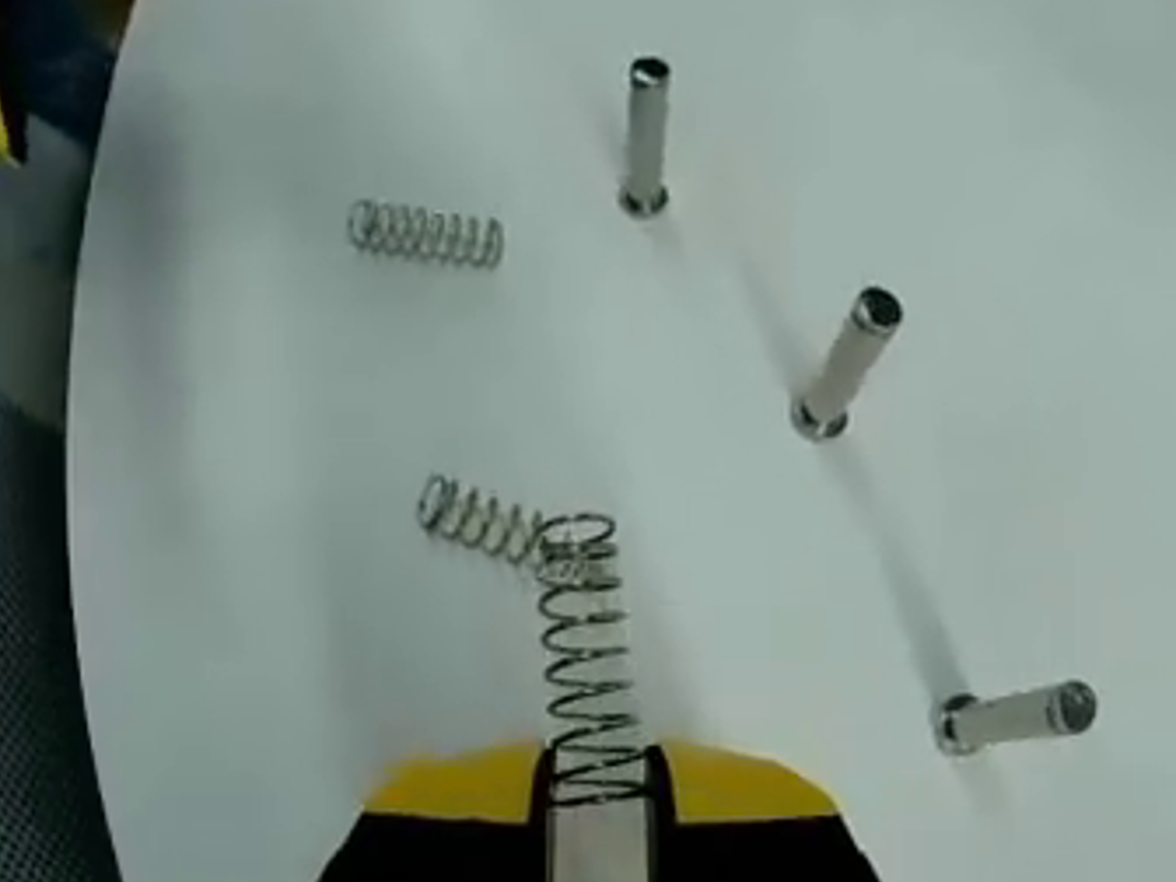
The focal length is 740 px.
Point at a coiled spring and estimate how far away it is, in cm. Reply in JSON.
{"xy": [463, 516], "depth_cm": 20.0}
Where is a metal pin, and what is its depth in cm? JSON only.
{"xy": [1062, 708], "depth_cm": 12.3}
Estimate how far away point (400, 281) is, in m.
0.238
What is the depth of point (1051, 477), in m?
0.200
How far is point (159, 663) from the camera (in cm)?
18.5
